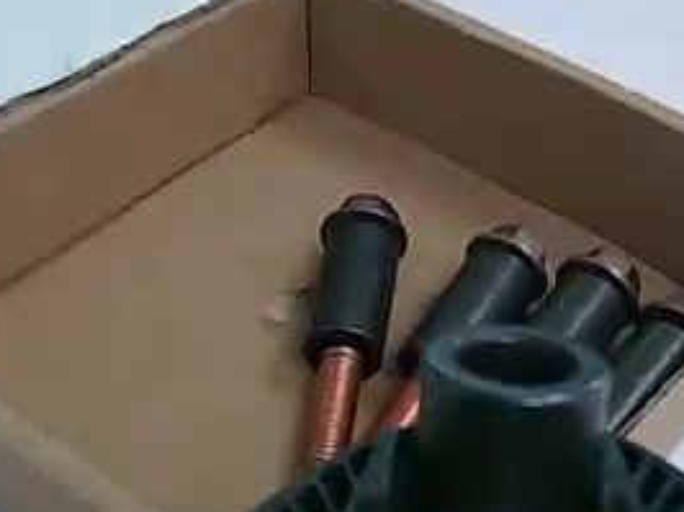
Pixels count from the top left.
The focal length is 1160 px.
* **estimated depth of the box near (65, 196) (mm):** 285
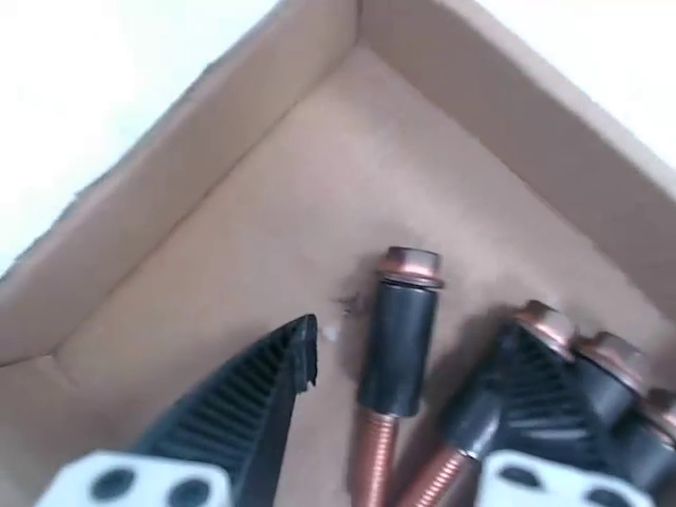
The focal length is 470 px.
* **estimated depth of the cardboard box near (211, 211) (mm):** 155
